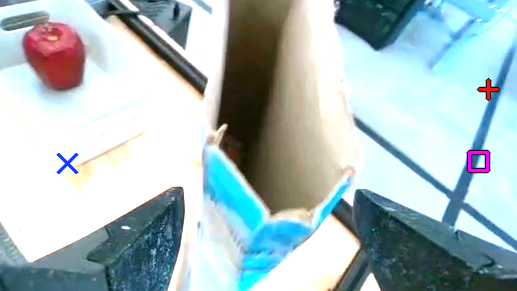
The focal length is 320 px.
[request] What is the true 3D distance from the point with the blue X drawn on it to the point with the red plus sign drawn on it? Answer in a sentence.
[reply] The actual distance between the point with the blue X drawn on it and the point with the red plus sign drawn on it is close to 3.387 m.
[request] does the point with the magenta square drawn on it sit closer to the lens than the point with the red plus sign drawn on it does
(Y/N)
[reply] Y
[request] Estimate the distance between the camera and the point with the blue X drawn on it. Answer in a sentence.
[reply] The z-distance from the camera to the point with the blue X drawn on it is 0.340 m.
